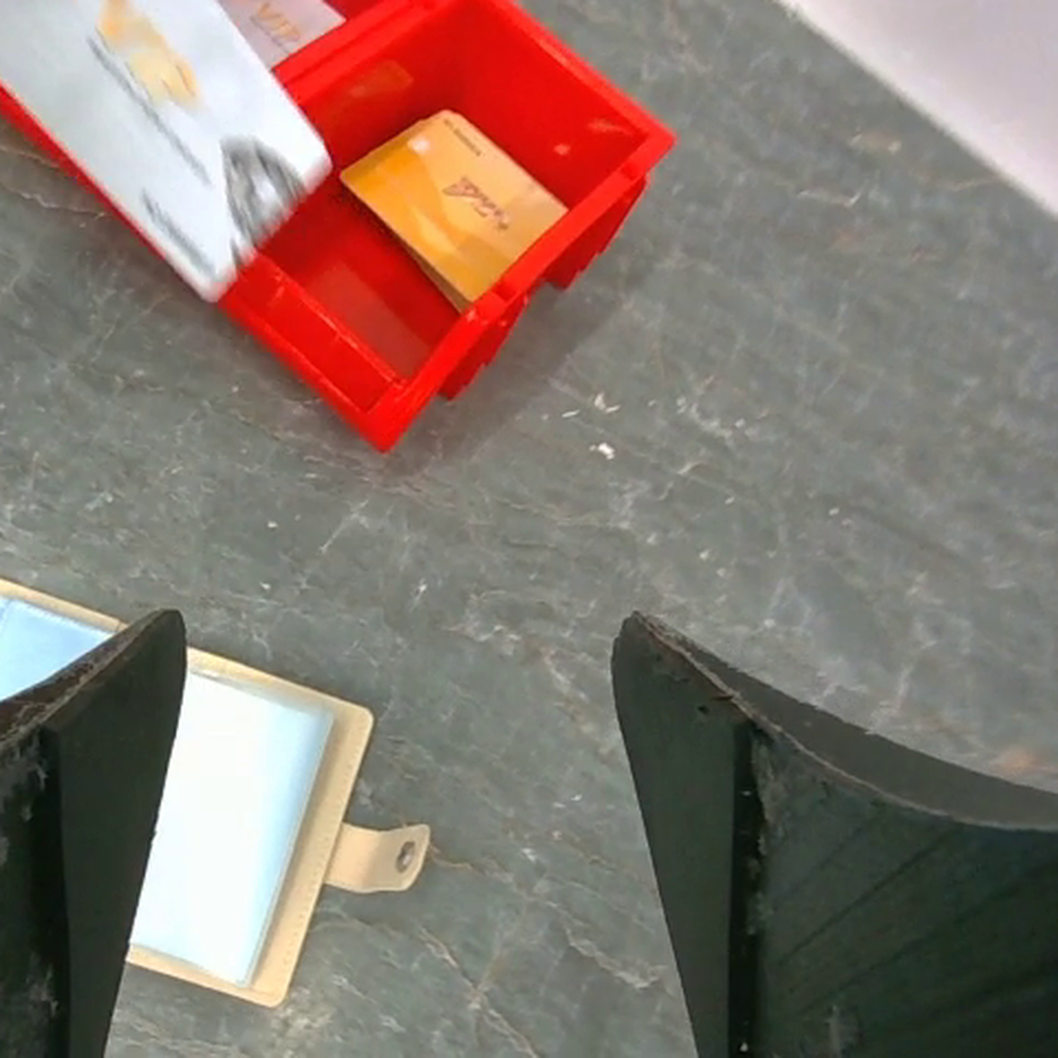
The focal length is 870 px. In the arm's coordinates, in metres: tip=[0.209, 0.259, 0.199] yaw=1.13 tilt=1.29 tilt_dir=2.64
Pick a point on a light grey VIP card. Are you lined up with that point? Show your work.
Light grey VIP card: pixel (150, 89)
Spot straight below the gripper: (298, 770)
Error right in the picture ~ -0.057 m
Error up in the picture ~ 0.139 m
Picture right, in the arm's axes = (cos(yaw), sin(yaw)) = (cos(1.13), sin(1.13)) = (0.427, 0.904)
Picture up, in the arm's axes = (-sin(yaw), cos(yaw)) = (-0.904, 0.427)
Move = error right * picture right + error up * picture up = -0.057 * (0.427, 0.904) + 0.139 * (-0.904, 0.427) = (-0.150, 0.008) m
Target = tip + move = (0.209, 0.259) + (-0.150, 0.008) = (0.059, 0.267) m
Length of the move = sqrt((-0.150)**2 + 0.008**2) = 0.150 m
Lined up (within 0.02 m)? 0.150 >= 0.02, so no
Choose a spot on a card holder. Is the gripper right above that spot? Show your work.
Card holder: pixel (252, 838)
Spot straight below the gripper: (298, 770)
Error right in the picture ~ -0.015 m
Error up in the picture ~ -0.022 m
Picture right, in the arm's axes = (cos(yaw), sin(yaw)) = (cos(1.13), sin(1.13)) = (0.427, 0.904)
Picture up, in the arm's axes = (-sin(yaw), cos(yaw)) = (-0.904, 0.427)
Move = error right * picture right + error up * picture up = -0.015 * (0.427, 0.904) + (-0.022) * (-0.904, 0.427) = (0.013, -0.023) m
Target = tip + move = (0.209, 0.259) + (0.013, -0.023) = (0.222, 0.236) m
Length of the move = sqrt(0.013**2 + (-0.023)**2) = 0.026 m
Lined up (within 0.02 m)? 0.026 >= 0.02, so no
